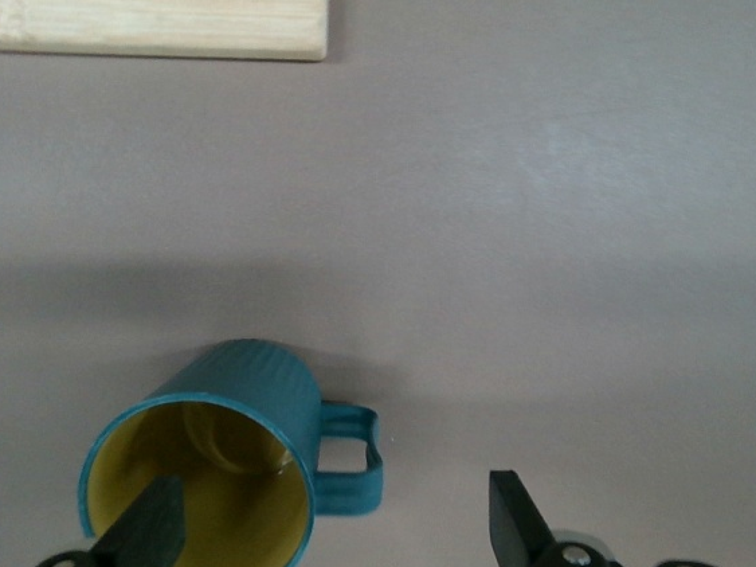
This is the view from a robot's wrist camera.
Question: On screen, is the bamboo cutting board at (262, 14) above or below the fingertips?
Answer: above

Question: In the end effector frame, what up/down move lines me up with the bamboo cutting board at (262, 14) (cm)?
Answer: 17.6 centimeters up

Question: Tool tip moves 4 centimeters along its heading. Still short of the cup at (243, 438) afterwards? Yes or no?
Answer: yes

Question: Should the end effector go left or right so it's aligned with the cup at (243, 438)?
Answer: left

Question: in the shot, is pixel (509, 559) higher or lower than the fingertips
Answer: lower

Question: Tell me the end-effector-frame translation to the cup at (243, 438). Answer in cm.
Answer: 5.4 centimeters left, 2.7 centimeters down, 10.1 centimeters forward

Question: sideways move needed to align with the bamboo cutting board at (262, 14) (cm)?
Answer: 3.7 centimeters left

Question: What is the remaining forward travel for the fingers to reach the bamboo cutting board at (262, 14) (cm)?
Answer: roughly 8.9 centimeters

